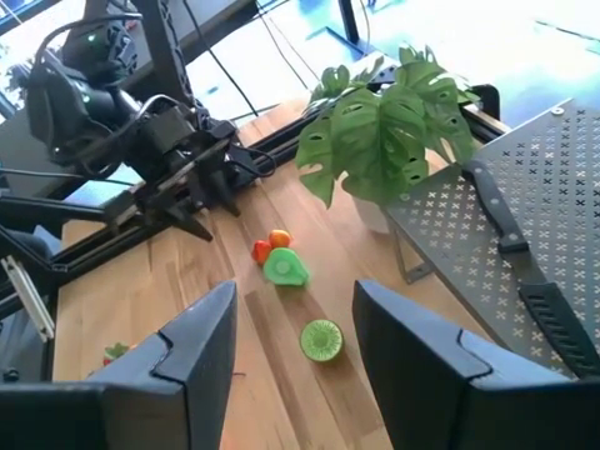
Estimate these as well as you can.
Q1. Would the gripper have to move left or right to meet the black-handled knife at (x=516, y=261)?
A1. right

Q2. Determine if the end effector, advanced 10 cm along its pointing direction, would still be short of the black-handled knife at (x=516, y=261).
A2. yes

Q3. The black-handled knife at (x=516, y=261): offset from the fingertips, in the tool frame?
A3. 18.4 cm to the right; 7.9 cm down; 18.3 cm forward

